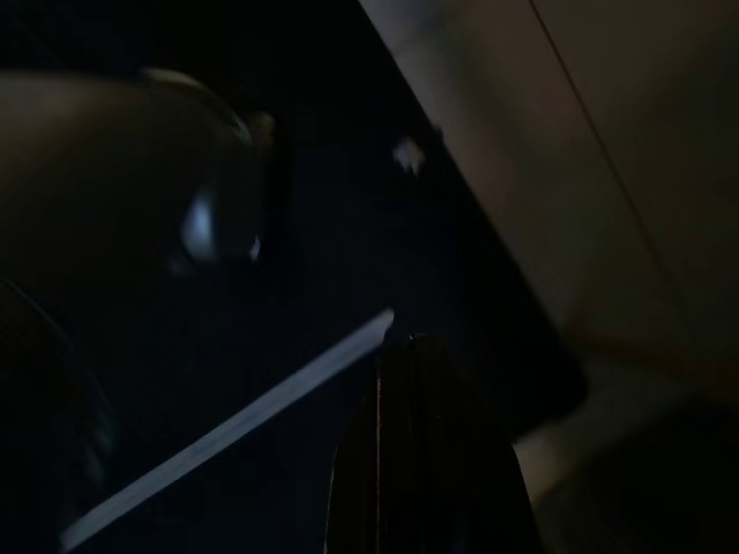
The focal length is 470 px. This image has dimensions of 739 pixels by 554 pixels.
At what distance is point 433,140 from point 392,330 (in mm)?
245

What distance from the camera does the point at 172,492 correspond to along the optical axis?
0.609m

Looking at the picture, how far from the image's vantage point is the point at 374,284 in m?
0.589

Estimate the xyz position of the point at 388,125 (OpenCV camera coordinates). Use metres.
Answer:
(0.024, -0.176, 0.566)

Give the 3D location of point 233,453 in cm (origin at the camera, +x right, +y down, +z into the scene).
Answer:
(-17.7, 24.0, 61.1)

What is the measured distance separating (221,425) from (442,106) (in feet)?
1.612

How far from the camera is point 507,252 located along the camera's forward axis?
61.8cm

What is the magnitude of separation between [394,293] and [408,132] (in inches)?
7.91

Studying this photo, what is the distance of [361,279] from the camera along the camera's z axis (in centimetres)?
58.5

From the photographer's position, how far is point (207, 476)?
61.4 cm

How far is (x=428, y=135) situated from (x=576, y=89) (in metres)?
0.208

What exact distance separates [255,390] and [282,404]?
0.128ft

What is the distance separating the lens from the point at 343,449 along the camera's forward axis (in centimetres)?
7.6

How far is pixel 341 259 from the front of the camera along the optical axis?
0.576m

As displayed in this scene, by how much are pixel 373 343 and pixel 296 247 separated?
15.8cm

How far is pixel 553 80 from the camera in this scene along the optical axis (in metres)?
0.595

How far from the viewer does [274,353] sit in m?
0.586

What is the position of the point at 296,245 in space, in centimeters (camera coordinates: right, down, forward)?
(-8.7, -3.0, 55.8)
